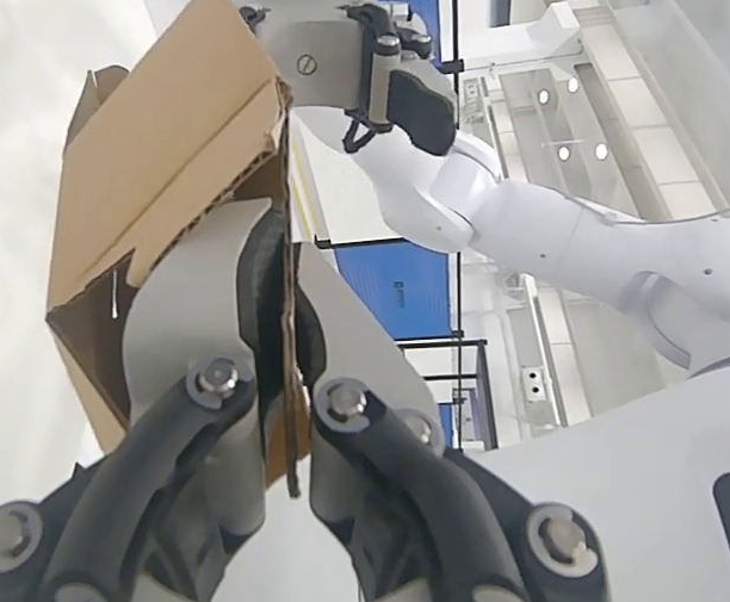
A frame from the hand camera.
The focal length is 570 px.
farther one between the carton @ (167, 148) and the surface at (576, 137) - The surface at (576, 137).
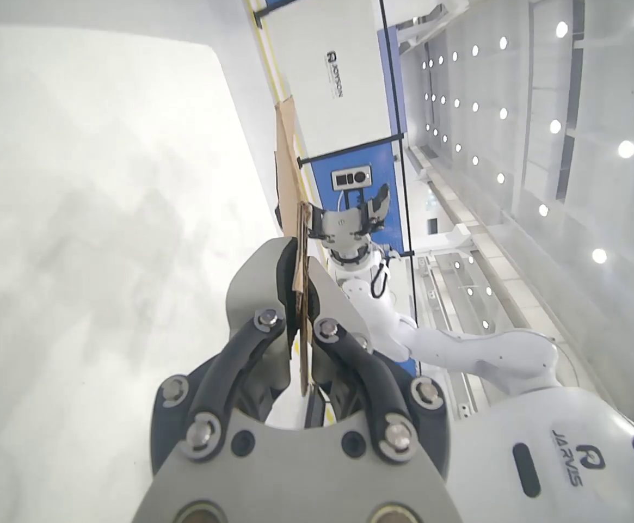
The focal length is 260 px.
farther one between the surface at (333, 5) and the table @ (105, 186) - The surface at (333, 5).
